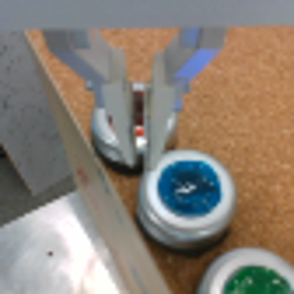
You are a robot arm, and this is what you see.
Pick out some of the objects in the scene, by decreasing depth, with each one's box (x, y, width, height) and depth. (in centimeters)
silver jar: [91, 84, 87, 80]; 27.7 cm
silver jar: [136, 150, 98, 98]; 23.8 cm
silver jar: [196, 248, 98, 46]; 22.1 cm

